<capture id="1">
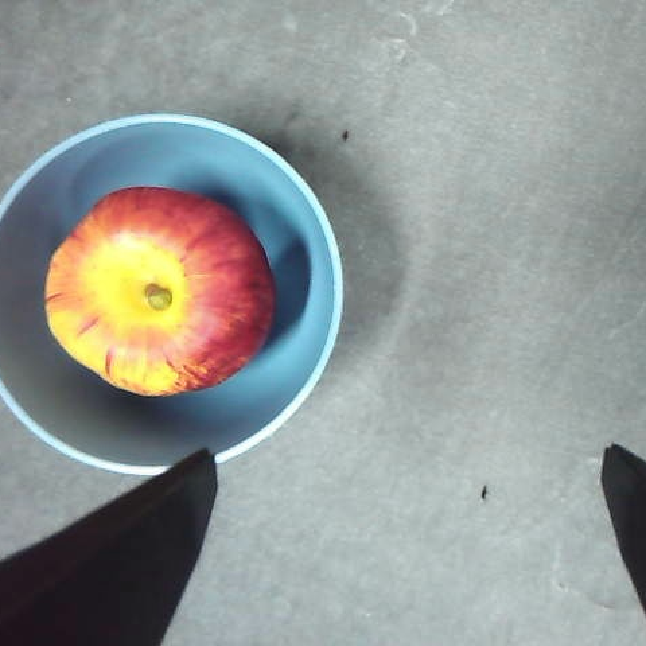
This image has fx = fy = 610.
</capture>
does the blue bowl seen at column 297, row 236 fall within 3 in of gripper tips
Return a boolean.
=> false
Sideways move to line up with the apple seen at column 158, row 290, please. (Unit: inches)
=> left 3.2
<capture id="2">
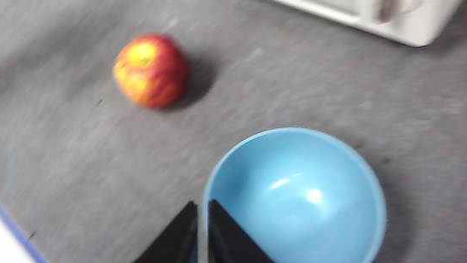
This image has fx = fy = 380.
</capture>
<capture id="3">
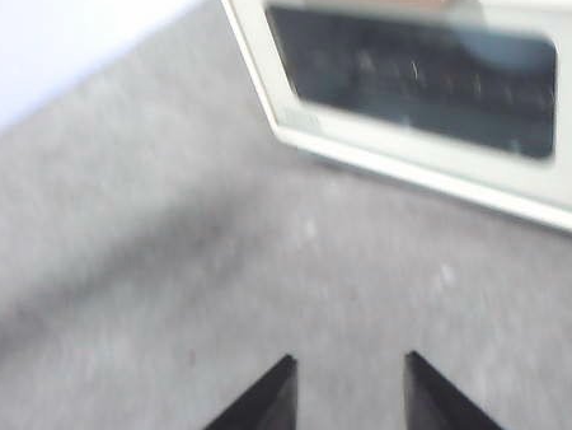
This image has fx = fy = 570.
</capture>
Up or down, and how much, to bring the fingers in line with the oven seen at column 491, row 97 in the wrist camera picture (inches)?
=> up 1.0
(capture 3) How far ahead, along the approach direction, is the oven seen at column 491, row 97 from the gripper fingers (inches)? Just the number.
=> 9.8
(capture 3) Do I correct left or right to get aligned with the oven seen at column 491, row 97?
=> right
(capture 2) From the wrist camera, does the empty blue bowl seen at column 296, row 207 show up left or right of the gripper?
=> right
